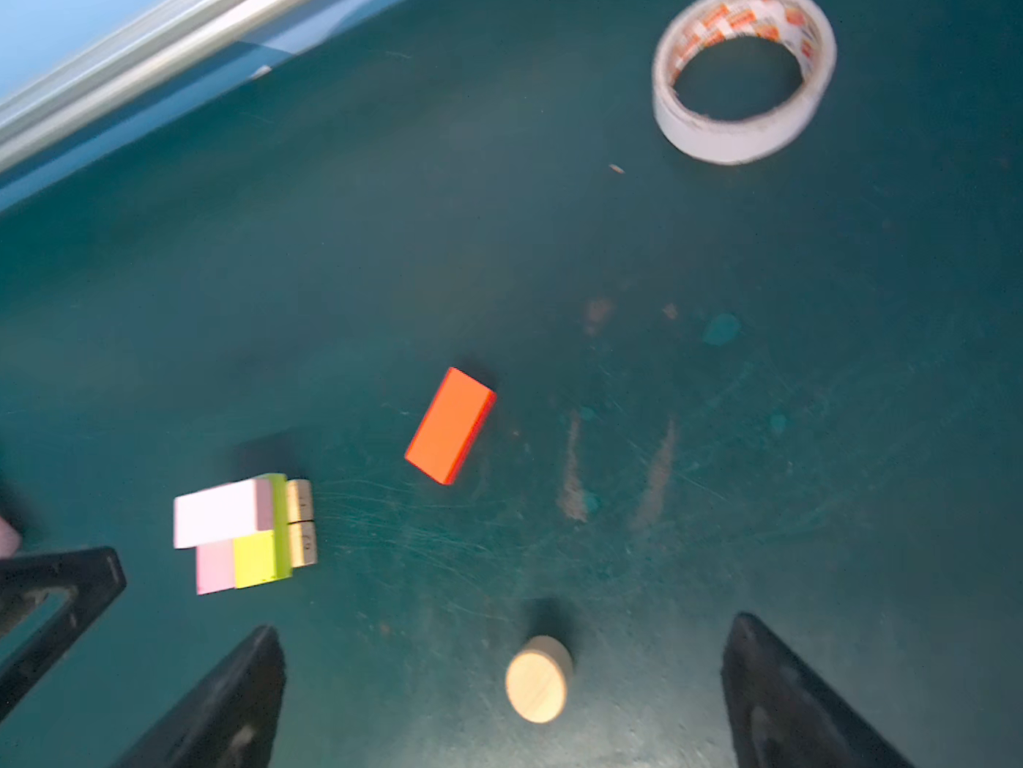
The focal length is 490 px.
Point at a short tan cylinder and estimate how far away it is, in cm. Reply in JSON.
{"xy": [541, 666], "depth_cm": 23.9}
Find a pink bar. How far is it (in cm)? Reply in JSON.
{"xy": [214, 553], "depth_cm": 31.0}
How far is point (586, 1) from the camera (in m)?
0.346
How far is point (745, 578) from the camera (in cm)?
24.6
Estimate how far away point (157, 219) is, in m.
0.438
